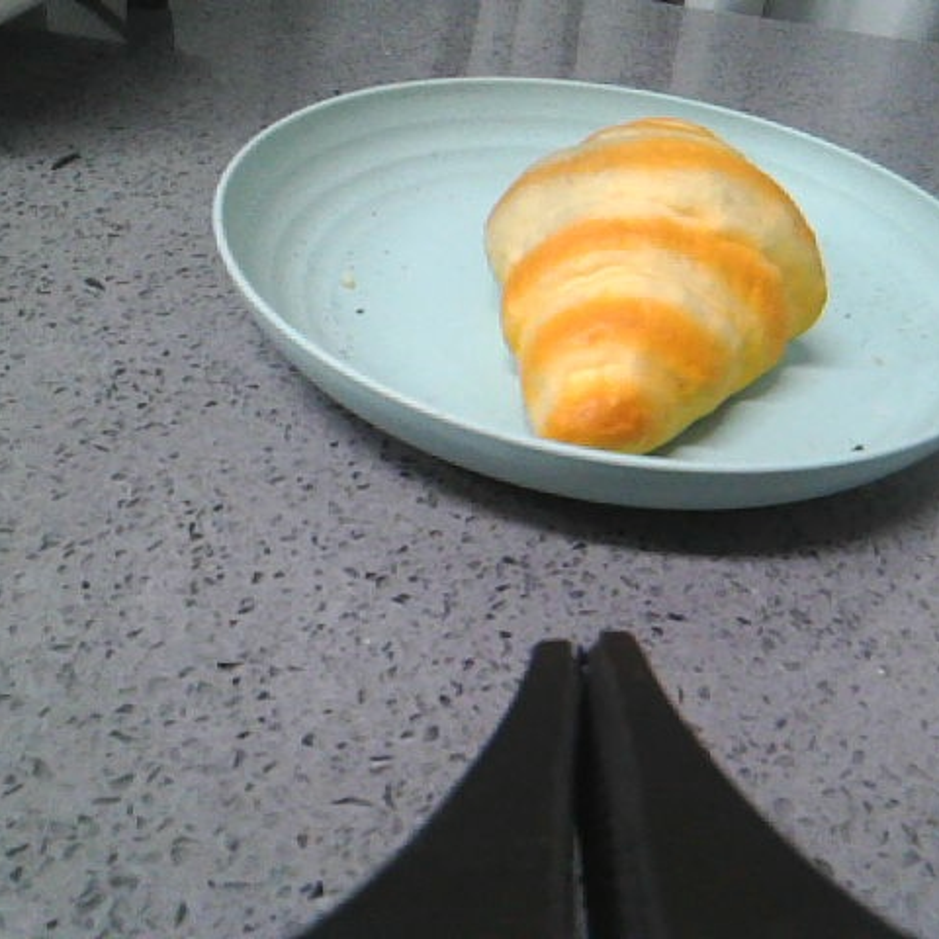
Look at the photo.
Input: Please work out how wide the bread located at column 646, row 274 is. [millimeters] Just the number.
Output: 77
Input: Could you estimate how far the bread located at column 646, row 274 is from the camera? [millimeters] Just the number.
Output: 208
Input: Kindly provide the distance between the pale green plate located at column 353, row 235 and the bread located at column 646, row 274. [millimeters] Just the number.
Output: 100
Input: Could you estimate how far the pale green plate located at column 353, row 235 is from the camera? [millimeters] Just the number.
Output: 266
